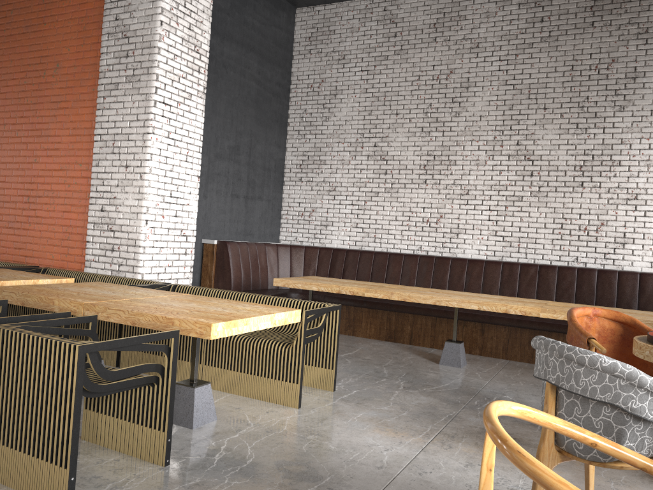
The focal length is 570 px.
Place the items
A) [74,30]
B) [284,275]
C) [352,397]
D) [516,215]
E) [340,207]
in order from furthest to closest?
[340,207] > [284,275] > [516,215] > [74,30] > [352,397]

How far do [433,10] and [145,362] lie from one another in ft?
20.7

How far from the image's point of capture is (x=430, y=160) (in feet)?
26.7

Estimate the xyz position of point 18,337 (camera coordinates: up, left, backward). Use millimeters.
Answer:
(-487, 1449, -2658)

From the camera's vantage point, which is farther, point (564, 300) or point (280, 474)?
point (564, 300)

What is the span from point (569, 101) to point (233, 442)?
6182mm

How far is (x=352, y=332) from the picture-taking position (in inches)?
296

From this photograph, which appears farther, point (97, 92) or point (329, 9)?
point (329, 9)

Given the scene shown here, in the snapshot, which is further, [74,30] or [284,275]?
[284,275]

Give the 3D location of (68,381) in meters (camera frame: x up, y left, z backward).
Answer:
(-0.65, 1.13, -2.49)

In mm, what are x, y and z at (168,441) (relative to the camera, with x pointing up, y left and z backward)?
(-1102, 841, -3000)

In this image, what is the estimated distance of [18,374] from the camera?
2.66m

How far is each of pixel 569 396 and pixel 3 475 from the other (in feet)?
8.49

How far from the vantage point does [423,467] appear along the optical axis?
127 inches

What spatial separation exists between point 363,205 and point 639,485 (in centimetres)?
584

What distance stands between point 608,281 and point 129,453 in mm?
5659

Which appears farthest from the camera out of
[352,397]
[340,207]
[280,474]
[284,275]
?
[340,207]

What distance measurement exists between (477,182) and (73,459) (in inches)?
255

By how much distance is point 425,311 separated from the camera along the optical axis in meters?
7.05

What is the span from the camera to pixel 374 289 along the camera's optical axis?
6120 mm

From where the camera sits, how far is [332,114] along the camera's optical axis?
350 inches

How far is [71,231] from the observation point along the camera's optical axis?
632 cm

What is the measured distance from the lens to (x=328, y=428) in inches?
149
